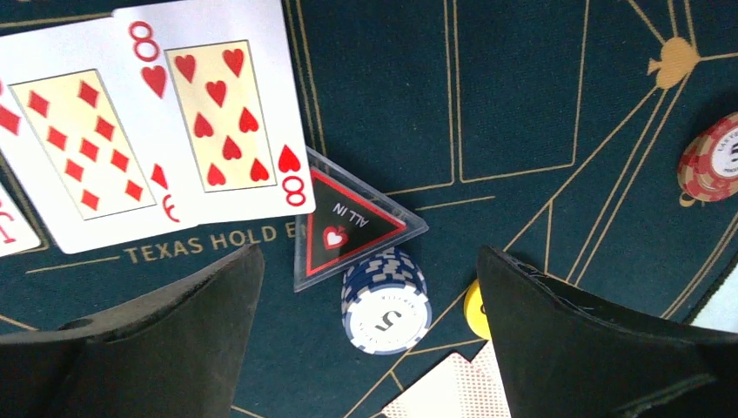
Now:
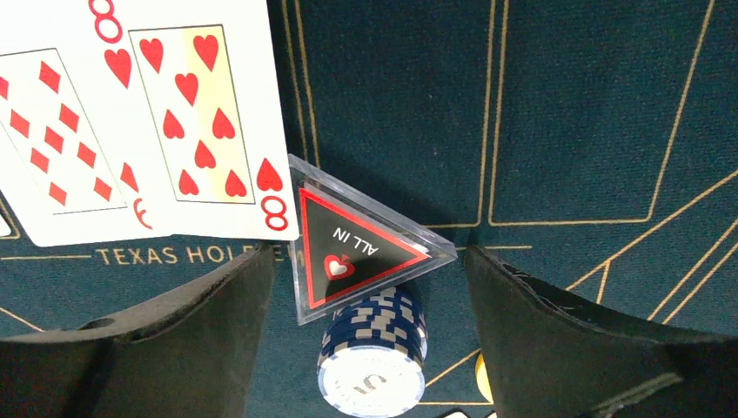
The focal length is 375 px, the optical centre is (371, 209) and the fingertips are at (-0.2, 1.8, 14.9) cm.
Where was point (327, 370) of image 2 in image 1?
[353, 313]
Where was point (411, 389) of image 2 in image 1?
[421, 319]
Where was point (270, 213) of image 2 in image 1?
[290, 191]
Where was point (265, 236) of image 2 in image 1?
[285, 213]
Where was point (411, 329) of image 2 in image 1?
[413, 272]
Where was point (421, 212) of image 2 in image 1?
[409, 178]
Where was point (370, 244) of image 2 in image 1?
[362, 217]
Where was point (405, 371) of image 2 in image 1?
[416, 303]
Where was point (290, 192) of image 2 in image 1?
[307, 171]
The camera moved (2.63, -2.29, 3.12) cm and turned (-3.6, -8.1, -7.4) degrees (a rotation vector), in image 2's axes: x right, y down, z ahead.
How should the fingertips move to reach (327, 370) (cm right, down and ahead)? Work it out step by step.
Same point in image 1: (353, 313)
Lens distortion: small
With the camera's turn undone = (353, 313) rotated by (3.6, 8.1, 7.4) degrees = (394, 288)
Shift in y = 288 - 370 = -82 px
Pixels from centre = 288 - 209 = 79 px
Depth = (focal length · move down - pixels from centre · move ahead) / shift = (375 · (-2.29) - 79 · 3.12) / (-82) = (-858.75 - 246.48) / (-82) = -1105.23 / (-82) = 13.5 cm
Right of the camera = (x - centre x) · depth / focal length = (327 - 371) · 13.5 / 375 = -1.6 cm
Down from the camera = (y - centre y) · depth / focal length = (370 - 209) · 13.5 / 375 = 5.8 cm
Offset = (right, down, depth) - fingertips = (-1.6, 5.8, 13.5) - (-0.2, 1.8, 14.9) = (-1.4, 4.0, -1.4) cm
Is that point where the fingertips would close? maybe
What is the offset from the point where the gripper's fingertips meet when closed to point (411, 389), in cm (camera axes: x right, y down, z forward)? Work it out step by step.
Same point in image 1: (421, 319)
Lens distortion: small
With the camera's turn undone = (421, 319) rotated by (3.6, 8.1, 7.4) degrees = (461, 305)
Shift in y = 305 - 389 = -84 px
Pixels from centre = 305 - 209 = 96 px
Depth = (focal length · move down - pixels from centre · move ahead) / shift = (375 · (-2.29) - 96 · 3.12) / (-84) = (-858.75 - 299.52) / (-84) = -1158.27 / (-84) = 13.8 cm
Right of the camera = (x - centre x) · depth / focal length = (411 - 371) · 13.8 / 375 = 1.5 cm
Down from the camera = (y - centre y) · depth / focal length = (389 - 209) · 13.8 / 375 = 6.6 cm
Offset = (right, down, depth) - fingertips = (1.5, 6.6, 13.8) - (-0.2, 1.8, 14.9) = (1.7, 4.8, -1.1) cm
Is that point where the fingertips would close? no
